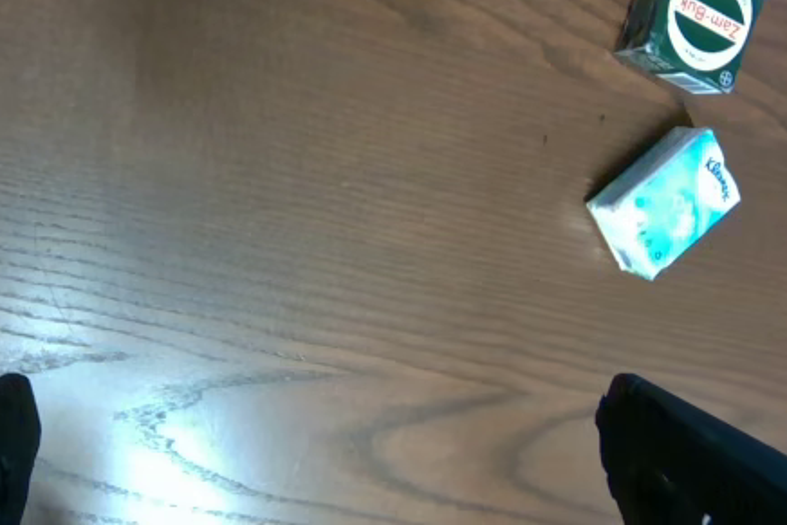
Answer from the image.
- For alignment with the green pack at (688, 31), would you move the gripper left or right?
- Pretty sure it's right.
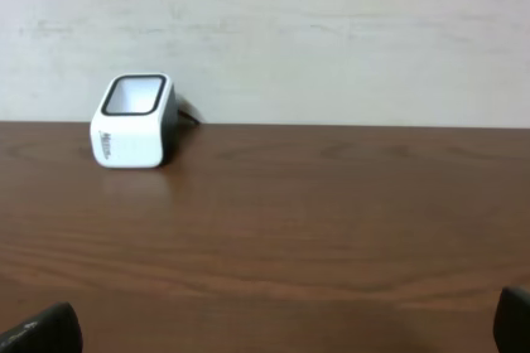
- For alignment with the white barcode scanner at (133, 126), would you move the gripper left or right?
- Pretty sure it's left.
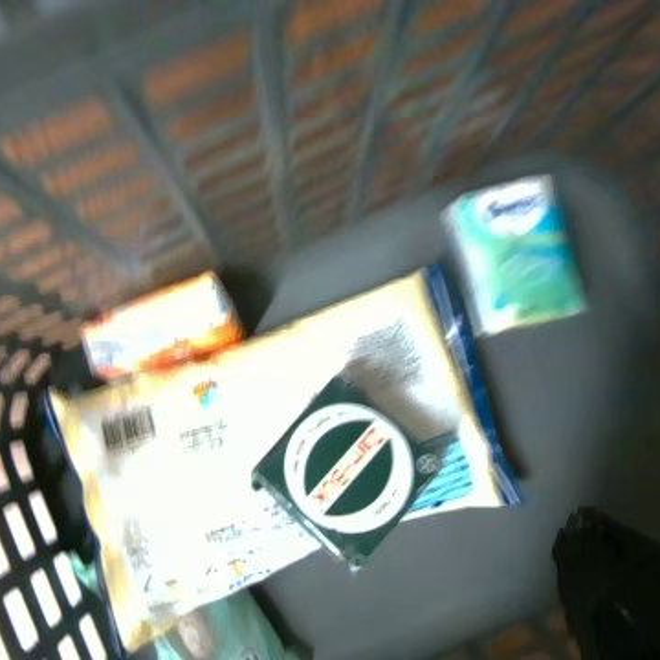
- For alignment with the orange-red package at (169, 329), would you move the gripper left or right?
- Pretty sure it's left.
